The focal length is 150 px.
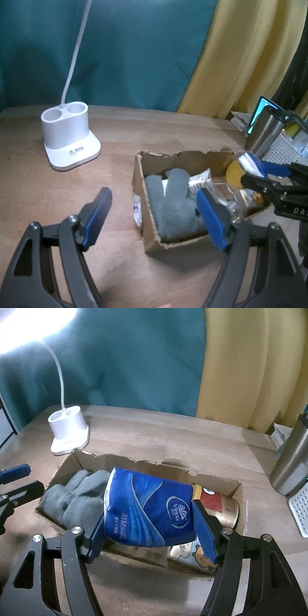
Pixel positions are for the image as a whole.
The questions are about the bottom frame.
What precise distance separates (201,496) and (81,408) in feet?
1.597

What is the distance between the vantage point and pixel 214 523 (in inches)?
3.20

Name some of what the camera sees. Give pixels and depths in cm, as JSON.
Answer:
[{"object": "grey gloves", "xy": [75, 497], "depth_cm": 15.3}, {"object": "cardboard box", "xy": [215, 483], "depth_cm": 17.7}, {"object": "blue tissue pack", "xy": [151, 509], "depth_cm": 9.9}]

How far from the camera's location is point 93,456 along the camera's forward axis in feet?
0.684

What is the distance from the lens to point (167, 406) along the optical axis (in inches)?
15.61

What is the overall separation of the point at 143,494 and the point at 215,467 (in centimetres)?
21.2

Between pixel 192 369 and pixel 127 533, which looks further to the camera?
pixel 192 369

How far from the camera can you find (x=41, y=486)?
0.118 metres

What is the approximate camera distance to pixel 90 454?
0.678 ft

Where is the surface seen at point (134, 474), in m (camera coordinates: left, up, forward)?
(0.015, -0.010, 0.111)

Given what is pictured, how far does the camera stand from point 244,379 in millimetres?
250

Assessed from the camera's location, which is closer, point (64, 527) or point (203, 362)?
point (64, 527)

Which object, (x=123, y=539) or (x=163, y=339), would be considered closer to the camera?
(x=123, y=539)

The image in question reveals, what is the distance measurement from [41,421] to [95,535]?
55.2cm

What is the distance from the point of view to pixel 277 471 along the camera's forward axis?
21.6 cm

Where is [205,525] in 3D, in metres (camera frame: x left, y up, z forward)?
(-0.032, -0.040, 0.082)

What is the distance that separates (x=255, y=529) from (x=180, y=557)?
14.1cm

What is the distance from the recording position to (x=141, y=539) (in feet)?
0.294
